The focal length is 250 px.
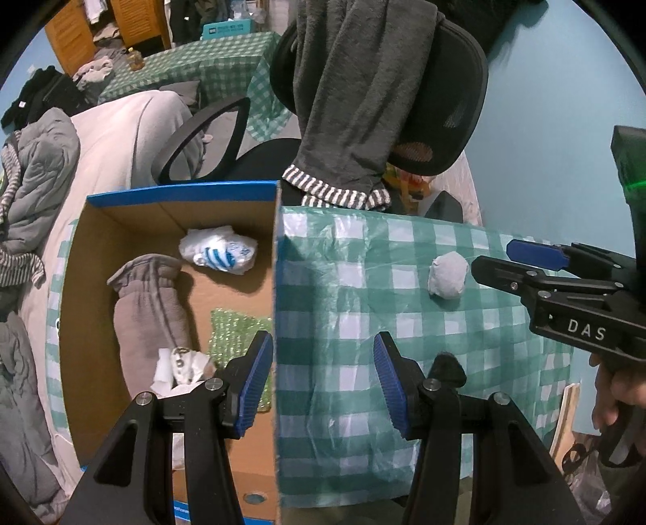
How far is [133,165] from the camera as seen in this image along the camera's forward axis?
0.615m

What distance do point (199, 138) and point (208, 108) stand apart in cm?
76.2

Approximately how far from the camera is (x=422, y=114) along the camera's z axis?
0.388 meters

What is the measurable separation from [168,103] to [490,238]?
1170mm

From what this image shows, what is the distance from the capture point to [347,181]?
1.794 feet

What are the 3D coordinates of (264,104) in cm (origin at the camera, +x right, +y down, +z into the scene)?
(-31.7, -92.8, 112.1)

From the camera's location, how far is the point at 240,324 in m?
0.247

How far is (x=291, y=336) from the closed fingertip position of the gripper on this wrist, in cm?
14.2

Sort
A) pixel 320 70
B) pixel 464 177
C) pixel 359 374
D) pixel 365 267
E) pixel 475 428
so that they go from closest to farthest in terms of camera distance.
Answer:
pixel 475 428, pixel 359 374, pixel 365 267, pixel 320 70, pixel 464 177

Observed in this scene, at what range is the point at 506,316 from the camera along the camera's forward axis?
296 mm

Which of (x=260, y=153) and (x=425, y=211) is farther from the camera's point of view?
(x=425, y=211)

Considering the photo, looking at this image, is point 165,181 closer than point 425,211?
Yes

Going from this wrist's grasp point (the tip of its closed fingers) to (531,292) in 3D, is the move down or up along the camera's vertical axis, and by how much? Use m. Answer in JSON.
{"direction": "up", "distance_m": 0.024}

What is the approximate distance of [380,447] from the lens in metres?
0.239

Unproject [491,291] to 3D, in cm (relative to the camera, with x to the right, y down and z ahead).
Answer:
(24.9, 2.8, 30.3)

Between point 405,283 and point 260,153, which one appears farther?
point 260,153

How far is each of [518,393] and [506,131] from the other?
28.12 inches

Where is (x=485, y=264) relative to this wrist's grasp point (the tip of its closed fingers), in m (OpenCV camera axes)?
(0.103, -0.040, 0.001)

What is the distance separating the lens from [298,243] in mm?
290

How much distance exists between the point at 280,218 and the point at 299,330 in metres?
0.132

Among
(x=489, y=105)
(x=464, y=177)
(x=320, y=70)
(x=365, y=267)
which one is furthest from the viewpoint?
(x=464, y=177)

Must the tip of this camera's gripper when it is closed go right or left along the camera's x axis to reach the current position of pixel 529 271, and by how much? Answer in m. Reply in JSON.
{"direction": "right", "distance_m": 0.114}

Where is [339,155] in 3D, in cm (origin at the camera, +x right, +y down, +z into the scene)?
(4.1, -27.4, 53.7)

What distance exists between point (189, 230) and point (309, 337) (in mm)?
181

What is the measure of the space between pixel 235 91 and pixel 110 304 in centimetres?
136.0

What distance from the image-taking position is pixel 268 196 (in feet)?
0.640

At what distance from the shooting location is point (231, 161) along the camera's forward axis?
1.845 feet
